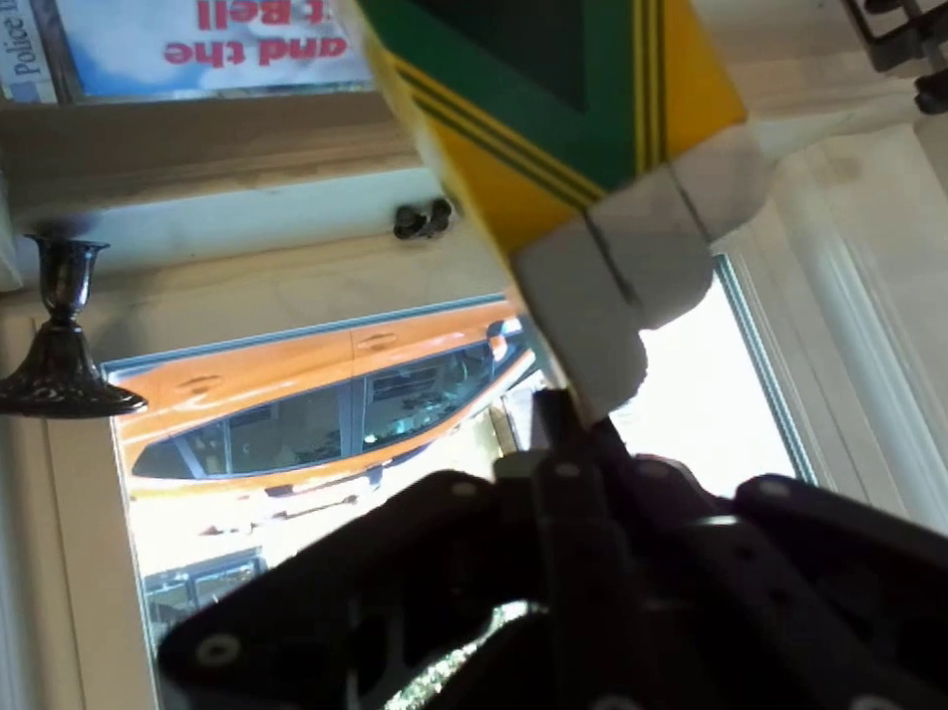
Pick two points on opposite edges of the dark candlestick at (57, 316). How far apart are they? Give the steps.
True size ≈ 9.8 cm
Edge pixels: (49, 419), (65, 236)
Size in the image = sqrt((65 - 49)^2 + (419 - 236)^2) = 184 px
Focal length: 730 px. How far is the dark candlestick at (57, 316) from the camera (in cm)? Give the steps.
Depth = focal length * true size / size in the image = 730 * 9.8 / 184 = 38.9 cm
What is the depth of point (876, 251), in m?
0.557
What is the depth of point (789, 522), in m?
0.113
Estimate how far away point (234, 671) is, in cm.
8.2
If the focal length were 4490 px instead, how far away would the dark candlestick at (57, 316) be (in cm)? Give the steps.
Depth = focal length * true size / size in the image = 4490 * 9.8 / 184 = 239.1 cm
